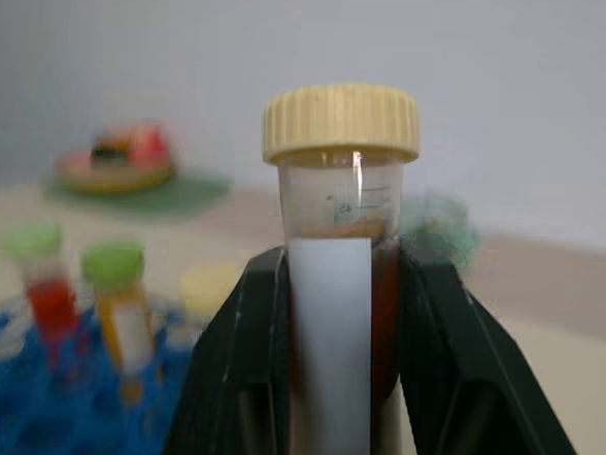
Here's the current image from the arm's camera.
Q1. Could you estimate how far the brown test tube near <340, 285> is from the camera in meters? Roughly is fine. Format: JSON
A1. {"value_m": 0.08}

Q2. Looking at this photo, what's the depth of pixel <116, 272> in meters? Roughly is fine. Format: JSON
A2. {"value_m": 0.22}

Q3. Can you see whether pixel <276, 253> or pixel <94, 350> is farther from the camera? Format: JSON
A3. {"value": "pixel <94, 350>"}

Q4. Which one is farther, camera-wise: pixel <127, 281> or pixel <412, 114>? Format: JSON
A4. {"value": "pixel <127, 281>"}

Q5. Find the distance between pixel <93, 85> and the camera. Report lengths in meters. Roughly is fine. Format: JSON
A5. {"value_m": 0.80}

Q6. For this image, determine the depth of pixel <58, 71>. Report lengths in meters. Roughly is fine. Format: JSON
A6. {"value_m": 0.83}

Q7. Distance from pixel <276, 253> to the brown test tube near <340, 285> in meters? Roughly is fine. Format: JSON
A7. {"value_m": 0.02}

